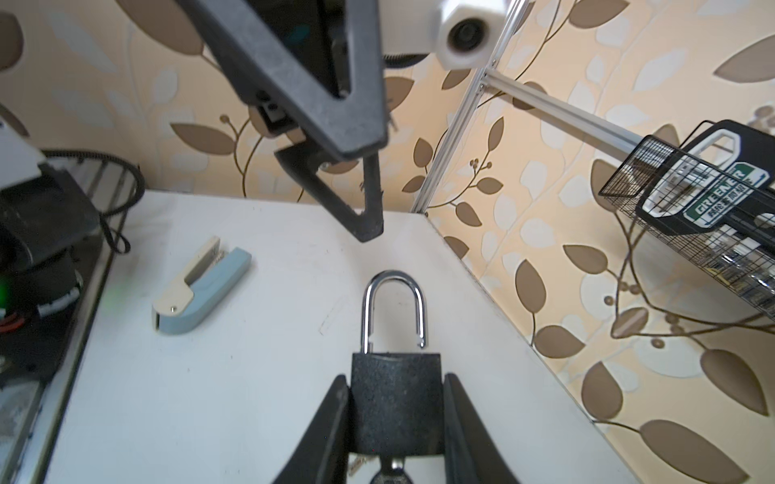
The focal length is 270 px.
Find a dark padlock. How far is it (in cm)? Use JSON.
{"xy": [396, 420], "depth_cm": 8.7}
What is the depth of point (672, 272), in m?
0.45
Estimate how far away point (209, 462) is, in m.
0.27
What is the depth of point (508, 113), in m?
0.71
